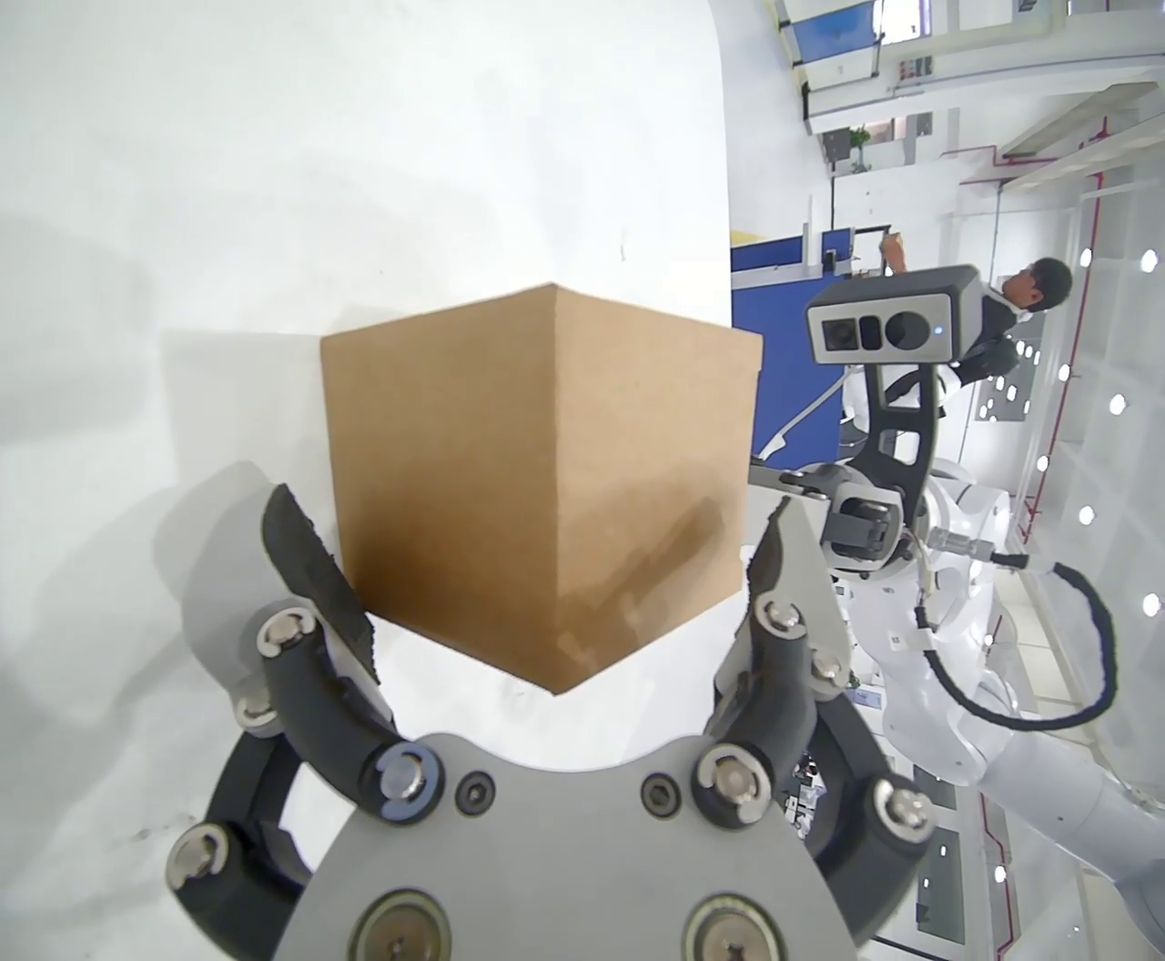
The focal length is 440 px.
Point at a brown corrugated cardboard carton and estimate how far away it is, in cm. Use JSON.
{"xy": [540, 461], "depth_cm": 8.6}
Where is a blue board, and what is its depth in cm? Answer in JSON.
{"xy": [790, 381], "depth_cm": 102.8}
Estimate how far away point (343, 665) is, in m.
0.080
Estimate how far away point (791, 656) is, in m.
0.079
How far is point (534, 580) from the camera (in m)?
0.092
